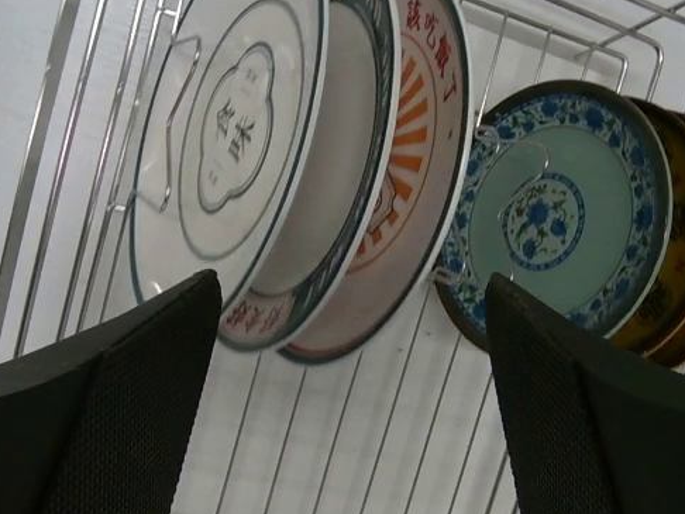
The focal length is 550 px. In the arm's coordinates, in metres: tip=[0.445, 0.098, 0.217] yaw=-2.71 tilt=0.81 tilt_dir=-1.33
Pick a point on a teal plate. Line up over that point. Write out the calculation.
Teal plate: pixel (575, 226)
Where the gripper would land: (333, 262)
Error right in the image ≈ 0.134 m
Error up in the image ≈ 0.003 m
Image right, in the arm's axes = (cos(yaw), sin(yaw)) = (cos(-2.71), sin(-2.71)) = (-0.908, -0.418)
Image up, in the arm's axes = (-sin(yaw), cos(yaw)) = (0.418, -0.908)
Move = error right · image right + error up · image up = 0.134 · (-0.908, -0.418) + 0.003 · (0.418, -0.908) = (-0.120, -0.059) m
Target = tip + move = (0.445, 0.098) + (-0.120, -0.059) = (0.325, 0.039) m
Distance to move = √((-0.120)² + (-0.059)²) = 0.134 m
Lined up before the move (within 0.02 m)? 0.134 ≥ 0.02, so no
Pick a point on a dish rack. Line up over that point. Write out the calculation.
Dish rack: pixel (371, 451)
Where the gripper would land: (333, 262)
Error right in the image ≈ 0.048 m
Error up in the image ≈ -0.161 m
Image right, in the arm's axes = (cos(yaw), sin(yaw)) = (cos(-2.71), sin(-2.71)) = (-0.908, -0.418)
Image up, in the arm's axes = (-sin(yaw), cos(yaw)) = (0.418, -0.908)
Move = error right · image right + error up · image up = 0.048 · (-0.908, -0.418) + (-0.161) · (0.418, -0.908) = (-0.111, 0.126) m
Target = tip + move = (0.445, 0.098) + (-0.111, 0.126) = (0.334, 0.224) m
Distance to move = √((-0.111)² + 0.126²) = 0.168 m
Lined up before the move (within 0.02 m)? 0.168 ≥ 0.02, so no
